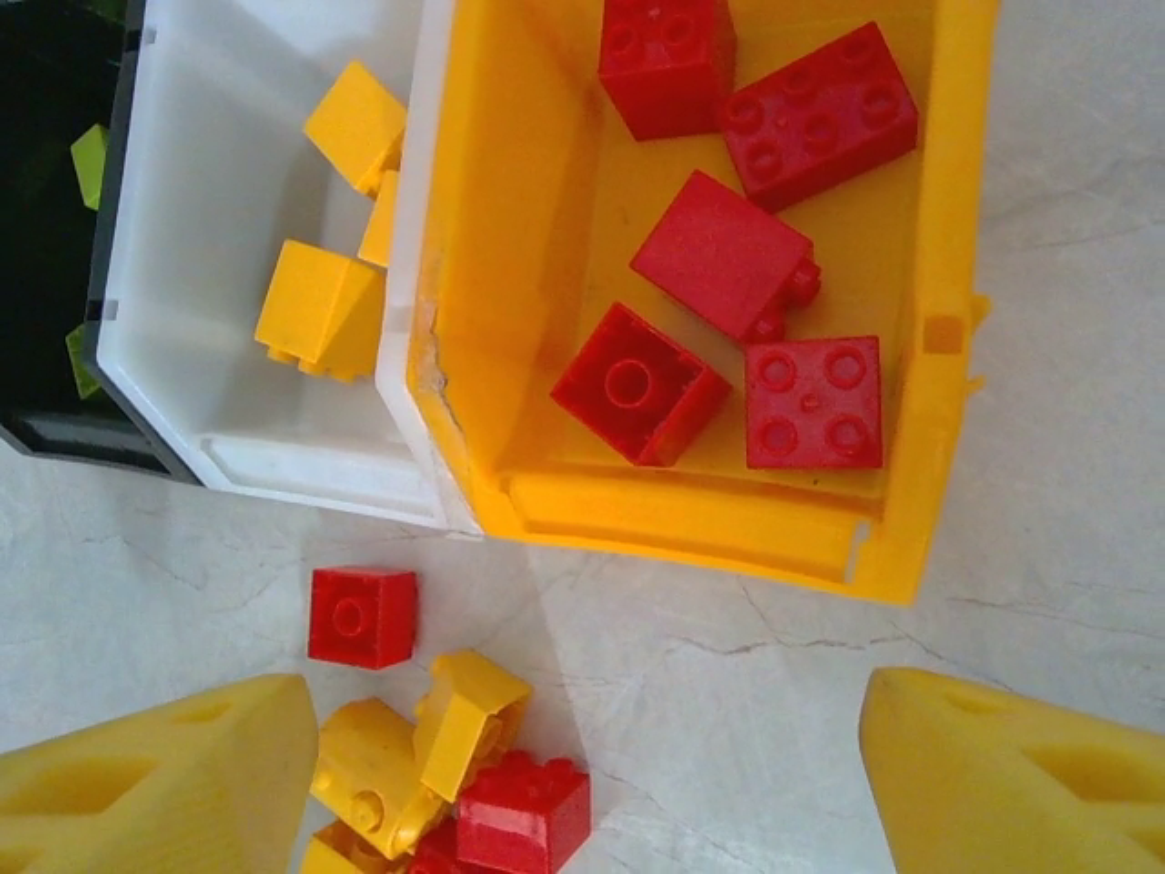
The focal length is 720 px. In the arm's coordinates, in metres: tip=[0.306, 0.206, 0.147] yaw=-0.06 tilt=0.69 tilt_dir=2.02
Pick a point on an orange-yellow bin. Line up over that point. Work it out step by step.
Orange-yellow bin: pixel (692, 521)
Spot straight below the gripper: (753, 608)
Gap right in the image ≈ -0.007 m
Gap up in the image ≈ 0.026 m
Image right, in the arm's axes = (cos(yaw), sin(yaw)) = (cos(-0.06), sin(-0.06)) = (0.998, -0.060)
Image up, in the arm's axes = (-sin(yaw), cos(yaw)) = (0.060, 0.998)
Move = gap right × image right + gap up × image up = -0.007 × (0.998, -0.060) + 0.026 × (0.060, 0.998) = (-0.005, 0.026) m
Goal = tip + move = (0.306, 0.206) + (-0.005, 0.026) = (0.301, 0.232) m
Length of the move = √((-0.005)² + 0.026²) = 0.026 m
Lined up before moving (within 0.02 m)? 0.026 ≥ 0.02, so no
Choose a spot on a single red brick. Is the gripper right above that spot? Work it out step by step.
Single red brick: pixel (363, 616)
Spot straight below the gripper: (753, 608)
Gap right in the image ≈ -0.128 m
Gap up in the image ≈ -0.004 m
Image right, in the arm's axes = (cos(yaw), sin(yaw)) = (cos(-0.06), sin(-0.06)) = (0.998, -0.060)
Image up, in the arm's axes = (-sin(yaw), cos(yaw)) = (0.060, 0.998)
Move = gap right × image right + gap up × image up = -0.128 × (0.998, -0.060) + (-0.004) × (0.060, 0.998) = (-0.128, 0.004) m
Goal = tip + move = (0.306, 0.206) + (-0.128, 0.004) = (0.178, 0.210) m
Length of the move = √((-0.128)² + 0.004²) = 0.128 m
Lined up (within 0.02 m)? 0.128 ≥ 0.02, so no
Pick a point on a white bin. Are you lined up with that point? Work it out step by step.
White bin: pixel (273, 465)
Spot straight below the gripper: (753, 608)
Gap right in the image ≈ -0.150 m
Gap up in the image ≈ 0.048 m
Image right, in the arm's axes = (cos(yaw), sin(yaw)) = (cos(-0.06), sin(-0.06)) = (0.998, -0.060)
Image up, in the arm's axes = (-sin(yaw), cos(yaw)) = (0.060, 0.998)
Move = gap right × image right + gap up × image up = -0.150 × (0.998, -0.060) + 0.048 × (0.060, 0.998) = (-0.147, 0.057) m
Goal = tip + move = (0.306, 0.206) + (-0.147, 0.057) = (0.159, 0.263) m
Length of the move = √((-0.147)² + 0.057²) = 0.158 m
Lined up (within 0.02 m)? 0.158 ≥ 0.02, so no
